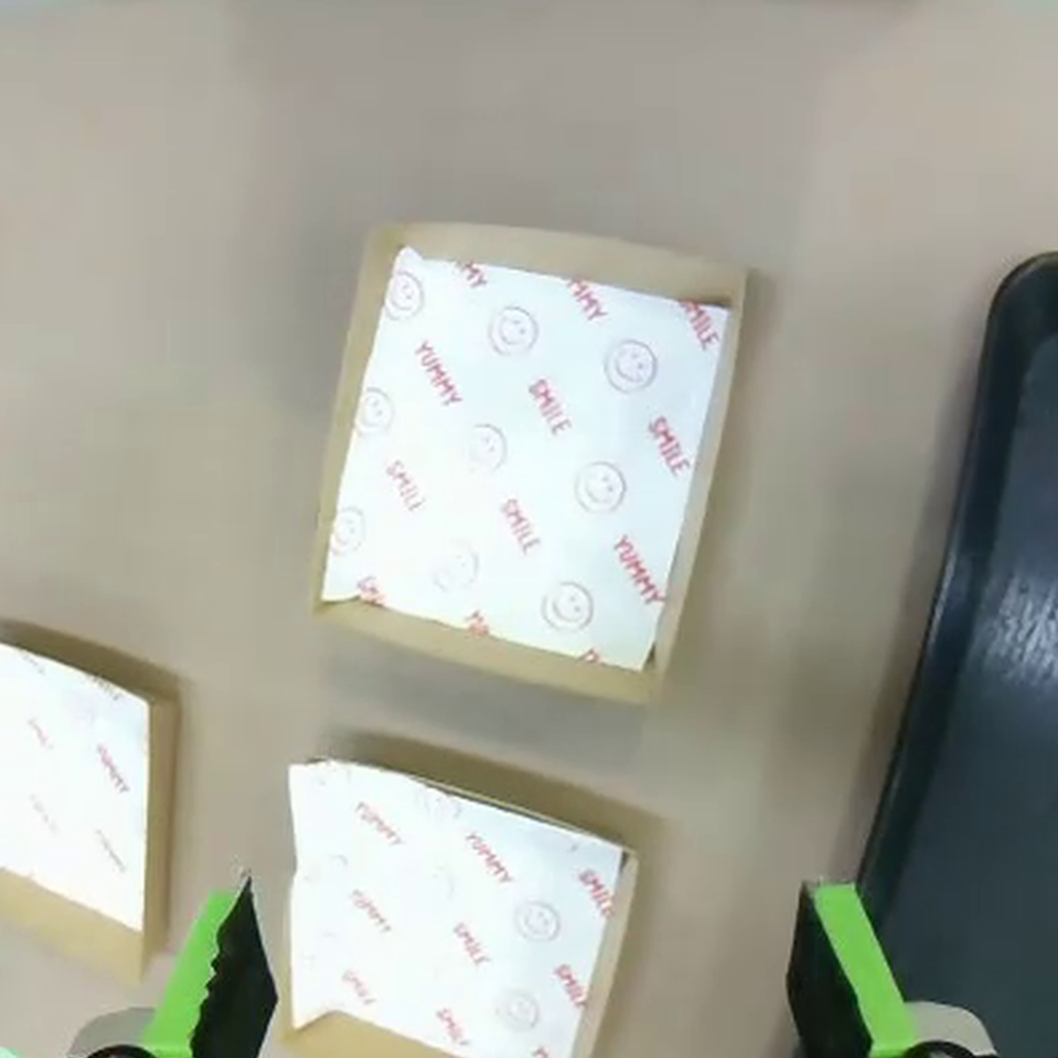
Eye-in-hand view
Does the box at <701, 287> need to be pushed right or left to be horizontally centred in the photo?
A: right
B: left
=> B
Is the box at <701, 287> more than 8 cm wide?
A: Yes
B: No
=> A
